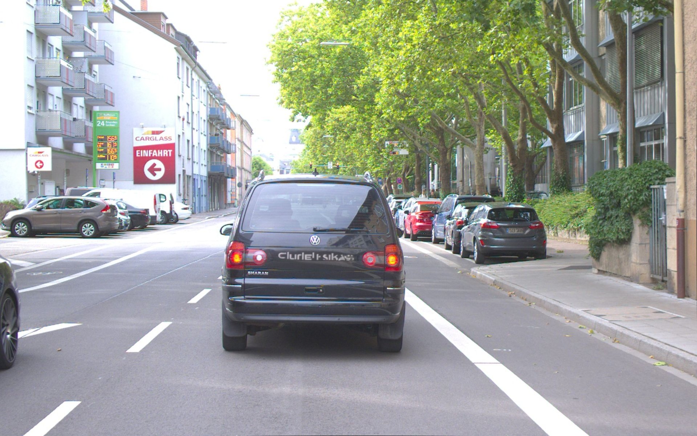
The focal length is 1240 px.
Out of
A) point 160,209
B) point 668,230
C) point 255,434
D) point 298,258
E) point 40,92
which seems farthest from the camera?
point 40,92

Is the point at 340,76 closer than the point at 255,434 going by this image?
No

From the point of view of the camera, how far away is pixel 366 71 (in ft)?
215

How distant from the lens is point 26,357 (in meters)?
11.0

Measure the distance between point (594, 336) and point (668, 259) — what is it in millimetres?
5620

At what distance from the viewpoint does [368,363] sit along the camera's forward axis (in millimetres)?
11272

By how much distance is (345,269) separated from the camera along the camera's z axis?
35.7 ft

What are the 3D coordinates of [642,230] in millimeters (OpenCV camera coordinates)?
(4677, 274, 19639)

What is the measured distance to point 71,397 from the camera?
360 inches

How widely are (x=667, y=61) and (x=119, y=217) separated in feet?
71.0

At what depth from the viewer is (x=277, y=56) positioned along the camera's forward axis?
64641 mm

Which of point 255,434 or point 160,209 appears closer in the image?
point 255,434

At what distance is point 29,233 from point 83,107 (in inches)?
1166

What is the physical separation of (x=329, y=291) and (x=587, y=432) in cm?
335

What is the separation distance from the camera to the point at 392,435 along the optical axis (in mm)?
7946

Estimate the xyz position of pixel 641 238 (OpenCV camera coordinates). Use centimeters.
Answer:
(469, 40, 1976)

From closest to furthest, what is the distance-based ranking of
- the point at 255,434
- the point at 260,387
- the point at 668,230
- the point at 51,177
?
the point at 255,434
the point at 260,387
the point at 668,230
the point at 51,177

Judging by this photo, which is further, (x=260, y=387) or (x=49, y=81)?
(x=49, y=81)

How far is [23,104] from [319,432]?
194 ft

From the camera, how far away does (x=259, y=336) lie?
455 inches

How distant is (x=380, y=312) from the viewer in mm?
10811

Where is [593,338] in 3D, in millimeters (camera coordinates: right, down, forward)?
(2756, 1380, 13847)

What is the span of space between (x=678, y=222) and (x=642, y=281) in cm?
179
